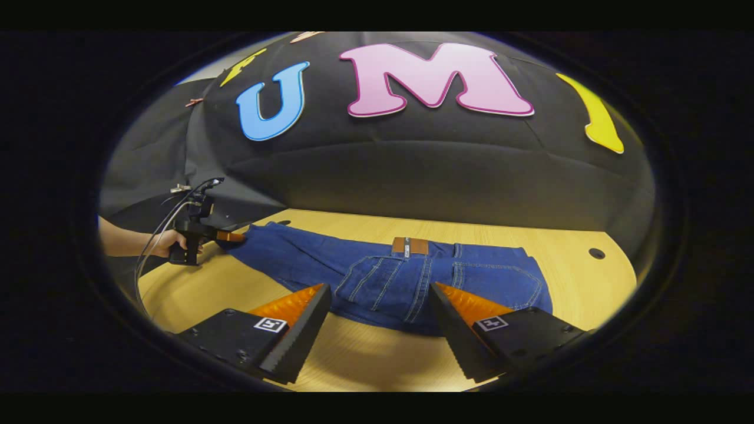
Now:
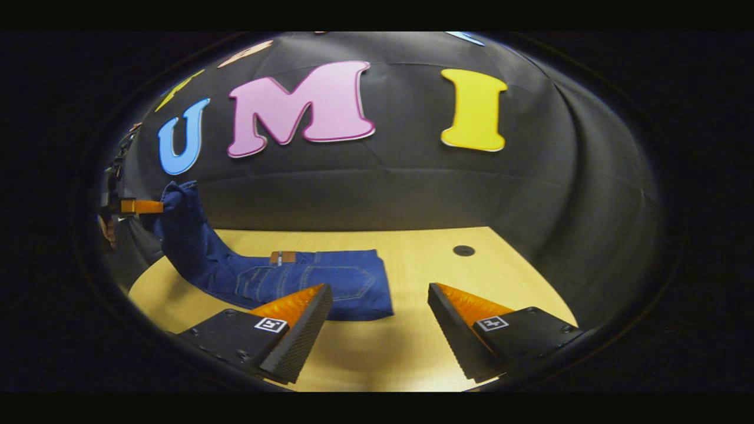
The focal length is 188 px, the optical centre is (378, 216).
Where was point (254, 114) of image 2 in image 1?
[386, 74]
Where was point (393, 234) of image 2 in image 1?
[528, 231]
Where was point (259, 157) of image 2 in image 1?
[393, 119]
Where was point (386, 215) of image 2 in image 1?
[531, 208]
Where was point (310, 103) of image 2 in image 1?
[457, 72]
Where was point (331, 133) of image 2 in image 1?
[489, 105]
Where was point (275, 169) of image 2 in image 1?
[414, 137]
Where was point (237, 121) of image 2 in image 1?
[361, 80]
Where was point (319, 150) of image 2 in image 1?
[474, 121]
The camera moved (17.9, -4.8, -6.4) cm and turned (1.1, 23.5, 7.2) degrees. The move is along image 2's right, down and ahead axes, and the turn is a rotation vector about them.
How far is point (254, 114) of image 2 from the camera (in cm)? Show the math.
Match in image 1: (386, 74)
Lens distortion: too large to triangulate
Depth ≈ 35.8 cm
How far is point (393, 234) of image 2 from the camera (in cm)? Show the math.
Match in image 1: (528, 231)
Lens distortion: too large to triangulate
Depth ≈ 55.7 cm
